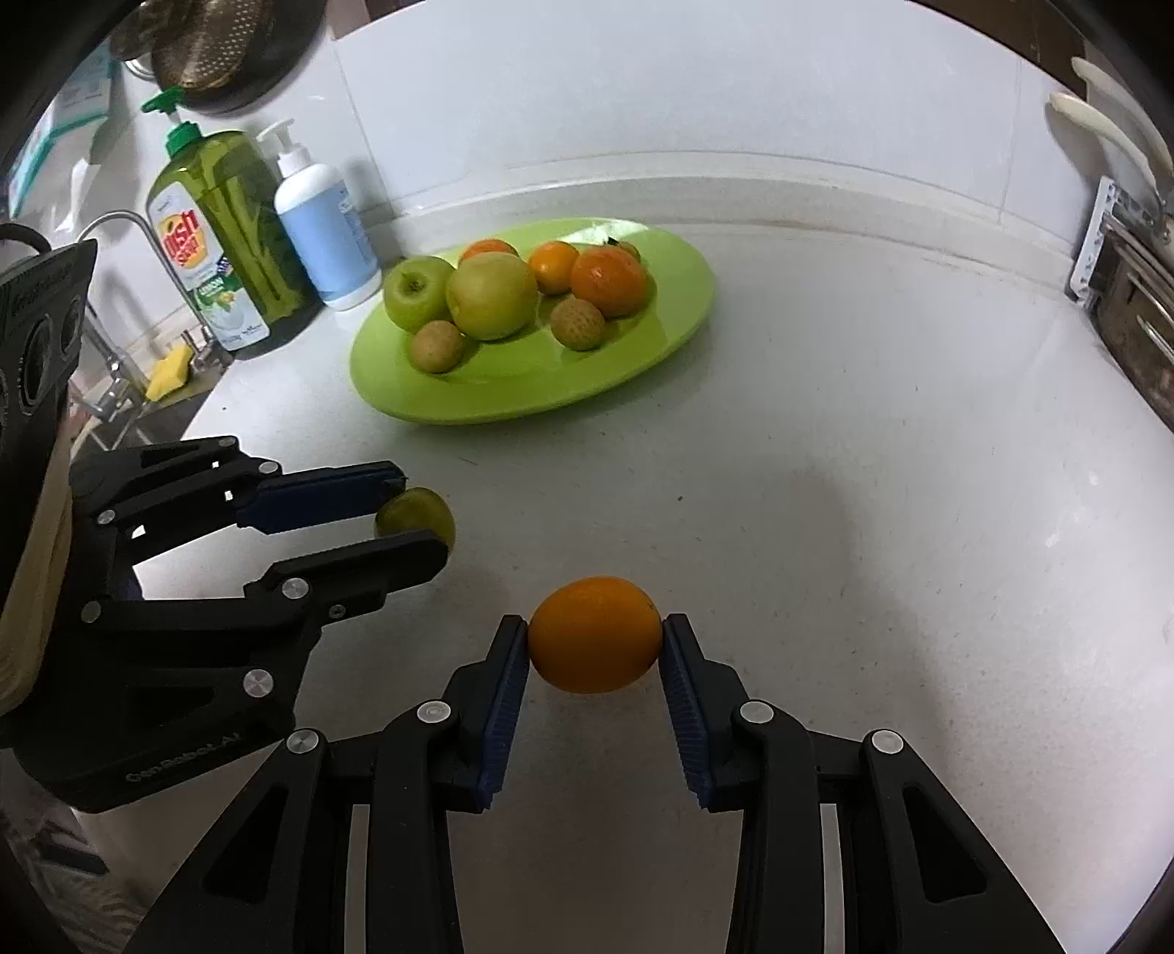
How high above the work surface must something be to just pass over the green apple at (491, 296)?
4.8 cm.
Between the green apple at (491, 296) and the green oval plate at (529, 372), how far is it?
4.6 cm.
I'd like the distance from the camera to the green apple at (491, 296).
20.9 cm.
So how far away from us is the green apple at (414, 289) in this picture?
22.5 cm.
